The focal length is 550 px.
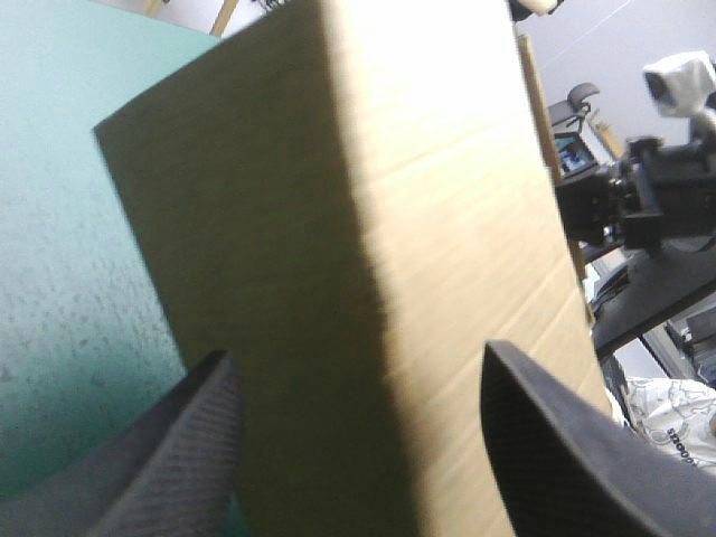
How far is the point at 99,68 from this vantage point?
498 millimetres

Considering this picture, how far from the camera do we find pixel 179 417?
0.289ft

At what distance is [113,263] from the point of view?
0.389 m

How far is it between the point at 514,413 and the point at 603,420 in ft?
0.055

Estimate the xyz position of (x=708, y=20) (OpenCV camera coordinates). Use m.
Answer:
(2.041, -1.271, 3.211)

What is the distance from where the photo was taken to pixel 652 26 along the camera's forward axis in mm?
3349

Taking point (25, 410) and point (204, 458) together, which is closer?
point (204, 458)

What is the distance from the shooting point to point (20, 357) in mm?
306

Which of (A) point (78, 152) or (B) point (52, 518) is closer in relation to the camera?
(B) point (52, 518)

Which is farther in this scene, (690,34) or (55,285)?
(690,34)

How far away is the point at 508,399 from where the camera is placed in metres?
0.100

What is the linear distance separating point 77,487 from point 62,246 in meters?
0.335

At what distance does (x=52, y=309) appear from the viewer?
1.102 ft

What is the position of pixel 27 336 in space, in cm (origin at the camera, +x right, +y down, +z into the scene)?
(-18.4, 5.4, 31.6)

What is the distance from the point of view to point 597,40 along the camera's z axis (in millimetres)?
3504

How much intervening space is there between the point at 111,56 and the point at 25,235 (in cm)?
24.4

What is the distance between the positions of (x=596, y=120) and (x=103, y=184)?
361.2cm
